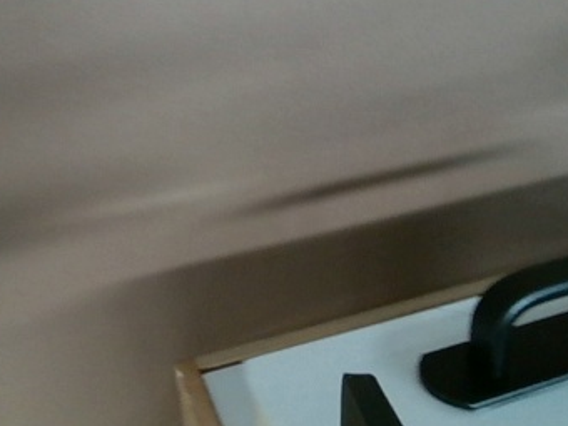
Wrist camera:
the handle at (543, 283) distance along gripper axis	5.9 centimeters
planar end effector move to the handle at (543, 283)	13.1 centimeters to the right / 0.9 centimeters up
